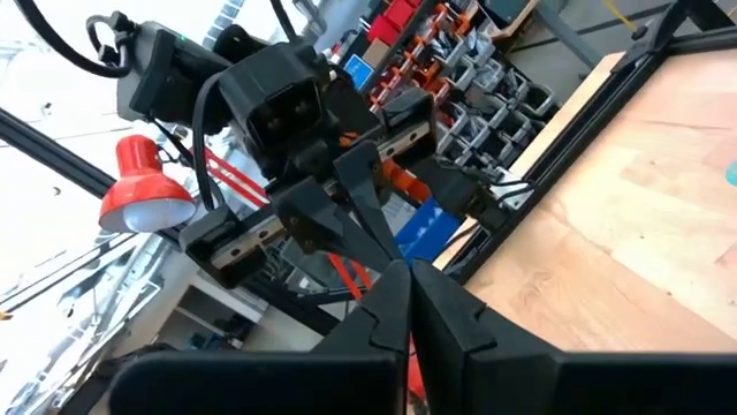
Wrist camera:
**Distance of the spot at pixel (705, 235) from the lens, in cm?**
roughly 37.0 cm

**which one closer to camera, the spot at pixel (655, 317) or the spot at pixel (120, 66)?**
the spot at pixel (120, 66)

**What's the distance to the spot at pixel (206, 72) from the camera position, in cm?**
roughly 24.6 cm

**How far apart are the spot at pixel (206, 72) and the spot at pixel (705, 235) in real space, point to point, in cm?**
roughly 47.8 cm

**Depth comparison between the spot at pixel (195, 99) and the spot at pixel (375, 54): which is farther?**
the spot at pixel (375, 54)

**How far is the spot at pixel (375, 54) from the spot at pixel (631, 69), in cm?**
roughly 196.5 cm

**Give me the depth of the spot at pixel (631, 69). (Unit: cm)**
roughly 62.6 cm

